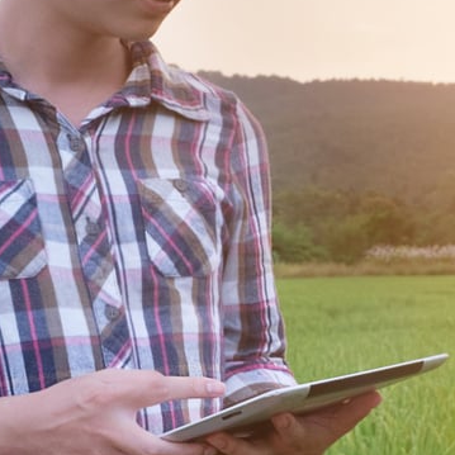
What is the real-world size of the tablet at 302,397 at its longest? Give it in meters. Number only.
0.22
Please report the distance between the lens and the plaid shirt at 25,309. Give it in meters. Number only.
1.27
